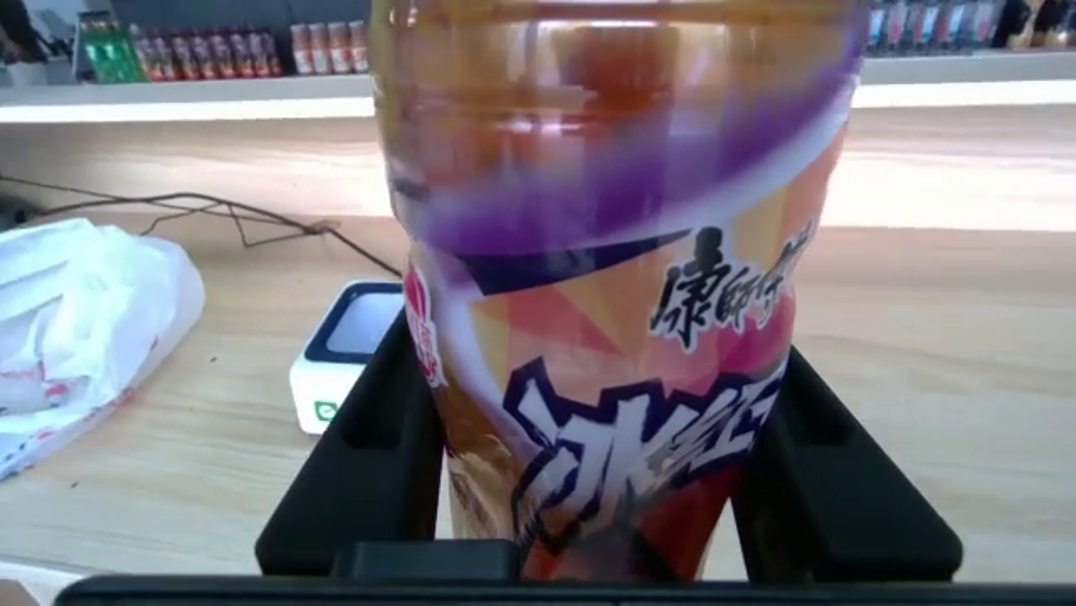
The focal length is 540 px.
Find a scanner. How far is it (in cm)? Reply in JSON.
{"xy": [345, 364], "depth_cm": 36.6}
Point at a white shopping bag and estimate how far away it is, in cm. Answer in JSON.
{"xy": [84, 320], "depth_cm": 41.8}
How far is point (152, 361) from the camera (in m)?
0.427
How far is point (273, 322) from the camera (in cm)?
51.8
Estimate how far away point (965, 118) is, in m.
0.547
